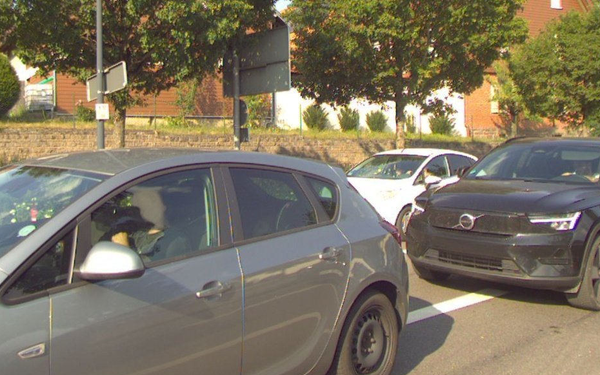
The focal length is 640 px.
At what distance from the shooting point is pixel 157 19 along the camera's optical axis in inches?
506

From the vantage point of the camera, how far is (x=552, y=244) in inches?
249

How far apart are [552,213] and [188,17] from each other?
7.60 meters

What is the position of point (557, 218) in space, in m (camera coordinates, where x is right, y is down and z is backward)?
(2.28, 0.25, -6.36)

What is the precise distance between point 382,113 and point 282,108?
539cm

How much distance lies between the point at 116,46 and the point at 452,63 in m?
11.3

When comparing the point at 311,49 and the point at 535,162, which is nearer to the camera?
the point at 535,162

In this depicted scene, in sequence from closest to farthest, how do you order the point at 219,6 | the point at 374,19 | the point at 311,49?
the point at 219,6, the point at 374,19, the point at 311,49

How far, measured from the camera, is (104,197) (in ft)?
8.93

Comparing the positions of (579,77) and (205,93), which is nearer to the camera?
(579,77)

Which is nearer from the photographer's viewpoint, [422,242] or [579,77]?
[422,242]

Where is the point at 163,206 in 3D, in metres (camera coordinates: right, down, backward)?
(-0.70, 0.10, -3.25)

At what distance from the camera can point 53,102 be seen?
24397 millimetres

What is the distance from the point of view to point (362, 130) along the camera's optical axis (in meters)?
30.6

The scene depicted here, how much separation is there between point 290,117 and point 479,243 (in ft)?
80.0

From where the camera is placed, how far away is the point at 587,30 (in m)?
25.9

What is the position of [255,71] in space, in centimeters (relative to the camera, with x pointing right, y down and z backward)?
(-108, -263, -1505)

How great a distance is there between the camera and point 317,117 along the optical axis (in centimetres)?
3048

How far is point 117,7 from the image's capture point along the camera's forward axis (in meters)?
14.5

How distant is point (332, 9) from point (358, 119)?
43.6ft

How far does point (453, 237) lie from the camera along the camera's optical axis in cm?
679

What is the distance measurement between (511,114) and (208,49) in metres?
28.7

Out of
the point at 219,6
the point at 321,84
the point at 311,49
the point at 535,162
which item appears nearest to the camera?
the point at 535,162
